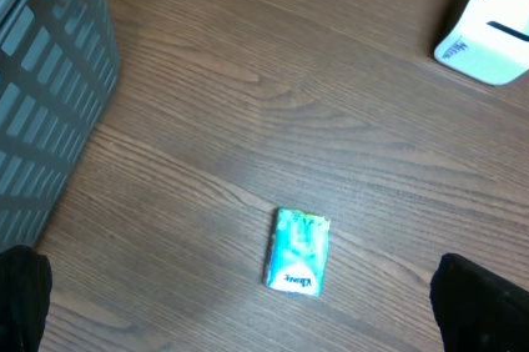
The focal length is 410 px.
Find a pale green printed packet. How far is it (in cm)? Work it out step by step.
Position in the image: (301, 239)
Edge pixels: (292, 291), (304, 212)
Span in the image = √((304 − 292)² + (291 − 212)²) = 80 px
Physical span ≈ 7.4 cm
Depth = focal length × physical span / span in the image = 410 × 7.4 / 80 = 37.9 cm
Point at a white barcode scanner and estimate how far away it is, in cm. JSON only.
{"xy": [492, 46], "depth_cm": 41.1}
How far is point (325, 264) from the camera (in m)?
0.385
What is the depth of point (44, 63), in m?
0.242
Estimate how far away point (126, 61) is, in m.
0.451
